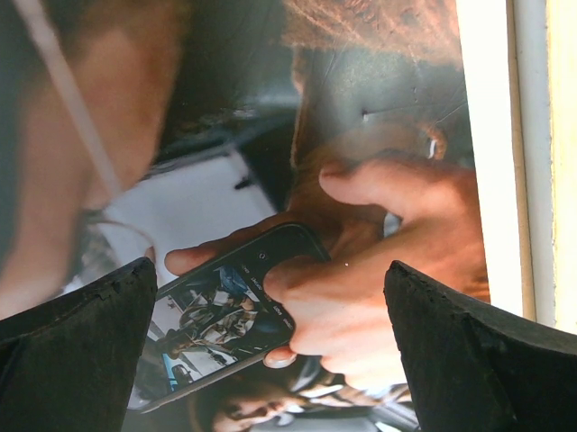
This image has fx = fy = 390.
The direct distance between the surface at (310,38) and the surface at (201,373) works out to 170 mm.
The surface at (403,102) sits 145 mm from the camera.
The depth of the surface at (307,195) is 159 mm.
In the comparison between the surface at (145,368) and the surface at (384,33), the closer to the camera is the surface at (384,33).
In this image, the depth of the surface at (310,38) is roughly 128 mm.
